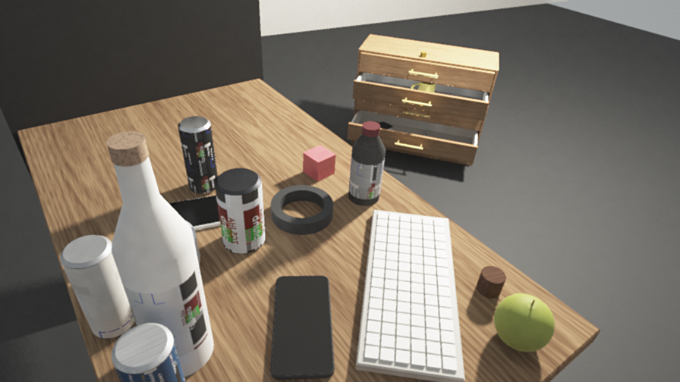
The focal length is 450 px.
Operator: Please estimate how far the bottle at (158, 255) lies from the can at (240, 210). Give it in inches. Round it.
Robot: 9
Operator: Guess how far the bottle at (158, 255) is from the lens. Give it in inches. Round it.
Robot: 16
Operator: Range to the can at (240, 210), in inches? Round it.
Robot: 25
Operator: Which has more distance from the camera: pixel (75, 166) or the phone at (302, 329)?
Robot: pixel (75, 166)
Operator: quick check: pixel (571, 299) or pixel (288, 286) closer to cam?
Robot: pixel (288, 286)
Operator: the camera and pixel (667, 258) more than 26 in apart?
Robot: Yes
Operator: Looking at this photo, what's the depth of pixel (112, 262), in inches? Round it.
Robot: 20
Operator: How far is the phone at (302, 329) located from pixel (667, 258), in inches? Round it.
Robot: 64
